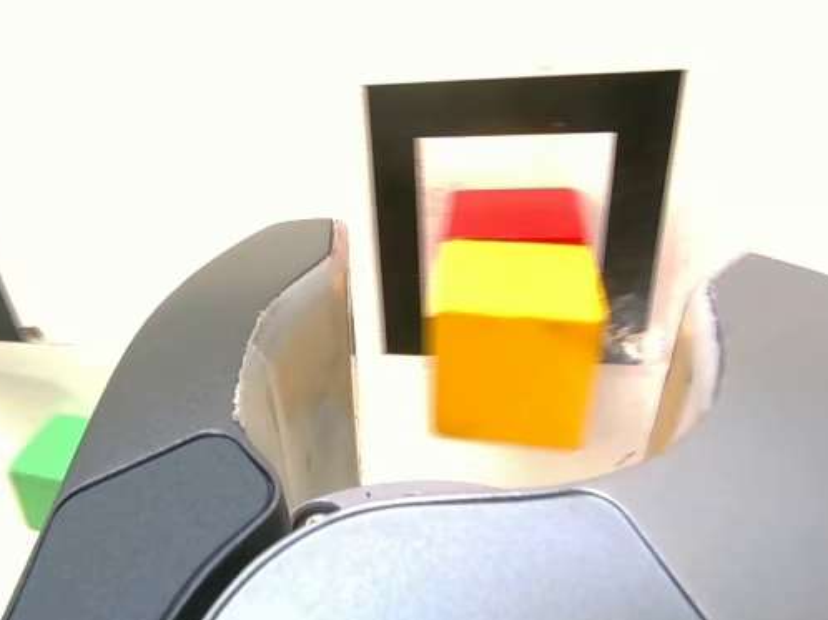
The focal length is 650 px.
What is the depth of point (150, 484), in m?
0.069
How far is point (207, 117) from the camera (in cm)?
23.0
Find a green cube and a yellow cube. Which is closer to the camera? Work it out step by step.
Green cube: at (37, 469), depth ≈ 29.0 cm
Yellow cube: at (517, 306), depth ≈ 16.3 cm
Compare the depths: 16.3 < 29.0
Answer: yellow cube
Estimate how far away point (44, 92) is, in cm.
23.8
